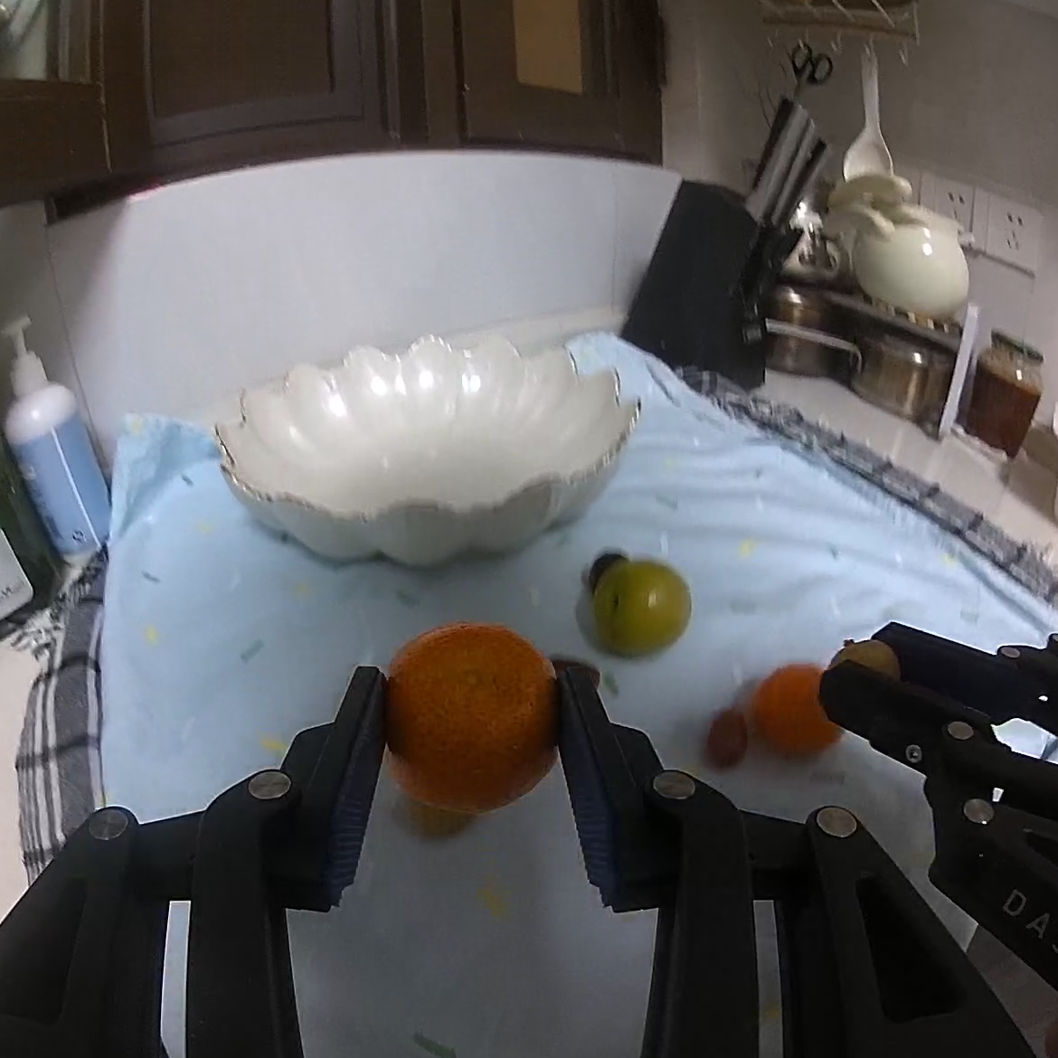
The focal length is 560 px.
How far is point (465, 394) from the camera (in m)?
0.47
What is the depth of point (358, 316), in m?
0.46
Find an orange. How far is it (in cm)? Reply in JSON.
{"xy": [468, 690], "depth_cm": 11.1}
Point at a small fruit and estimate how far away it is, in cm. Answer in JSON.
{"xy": [730, 726], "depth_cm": 21.3}
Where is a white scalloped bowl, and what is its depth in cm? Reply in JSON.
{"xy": [429, 453], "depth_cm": 42.9}
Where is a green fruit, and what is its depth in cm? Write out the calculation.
Position in the image: (639, 600)
Edges: (641, 560), (641, 655)
Apparent size = 655 − 560 = 95 px
Actual size ≈ 4.5 cm
Depth = focal length × actual size ÷ apparent size = 560 × 4.5 ÷ 95 = 26.5 cm
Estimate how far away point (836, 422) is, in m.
0.50
